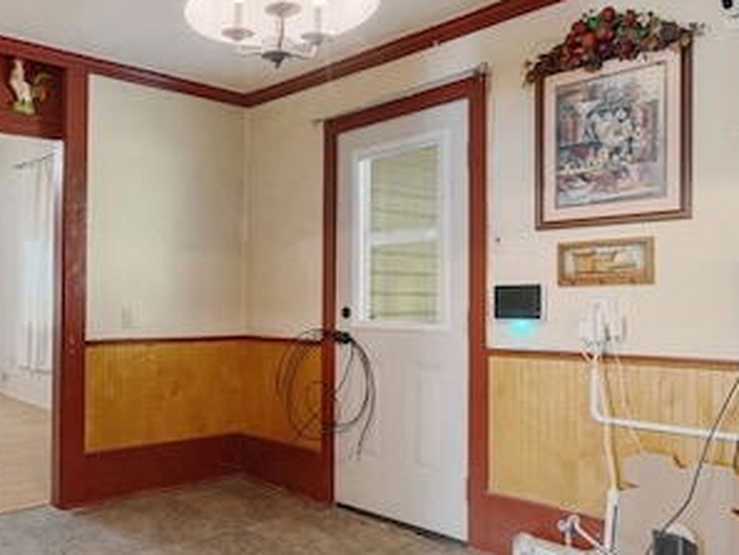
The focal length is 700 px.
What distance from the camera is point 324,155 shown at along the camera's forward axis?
4198mm

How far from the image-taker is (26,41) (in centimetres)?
349

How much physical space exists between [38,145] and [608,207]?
5.71 m

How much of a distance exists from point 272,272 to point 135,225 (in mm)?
937

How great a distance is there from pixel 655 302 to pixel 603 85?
91 centimetres

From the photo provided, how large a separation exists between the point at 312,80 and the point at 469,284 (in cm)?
166

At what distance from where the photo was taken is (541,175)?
3338mm

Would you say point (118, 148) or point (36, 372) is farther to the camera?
point (36, 372)

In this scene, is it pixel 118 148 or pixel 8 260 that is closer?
pixel 118 148

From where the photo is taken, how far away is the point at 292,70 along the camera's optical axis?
4.29 m

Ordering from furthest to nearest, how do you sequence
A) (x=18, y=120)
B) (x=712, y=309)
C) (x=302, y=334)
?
(x=302, y=334) > (x=18, y=120) > (x=712, y=309)

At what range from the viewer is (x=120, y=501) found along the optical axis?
12.4ft

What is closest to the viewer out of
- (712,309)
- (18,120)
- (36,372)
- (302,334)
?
(712,309)

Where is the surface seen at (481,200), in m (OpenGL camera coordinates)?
(0.48, 0.35, -3.51)

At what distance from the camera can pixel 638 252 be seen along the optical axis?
308cm

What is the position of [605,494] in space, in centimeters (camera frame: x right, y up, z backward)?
(91, -89, -311)

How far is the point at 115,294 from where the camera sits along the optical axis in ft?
12.9

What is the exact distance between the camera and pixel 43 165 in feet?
21.9

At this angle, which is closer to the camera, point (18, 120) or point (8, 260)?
point (18, 120)

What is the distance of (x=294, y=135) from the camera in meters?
4.41

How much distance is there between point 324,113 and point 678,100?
1866 mm

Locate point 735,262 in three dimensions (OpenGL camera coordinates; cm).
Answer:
(125, 4, -289)

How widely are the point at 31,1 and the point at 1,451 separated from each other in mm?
3228
